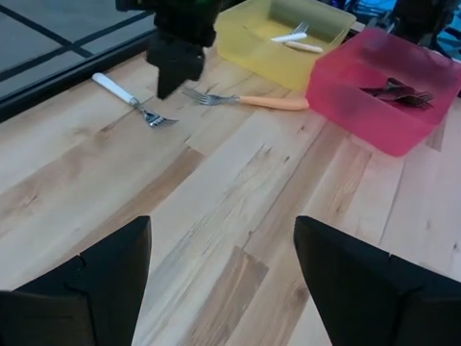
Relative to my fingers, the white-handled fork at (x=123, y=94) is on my left.
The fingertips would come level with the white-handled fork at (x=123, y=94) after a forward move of 361 mm.
